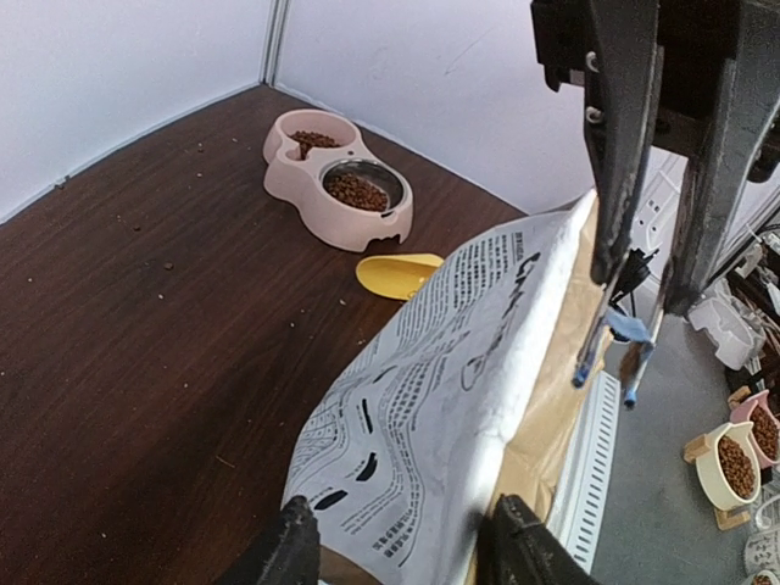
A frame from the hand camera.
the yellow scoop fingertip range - 0.38 m
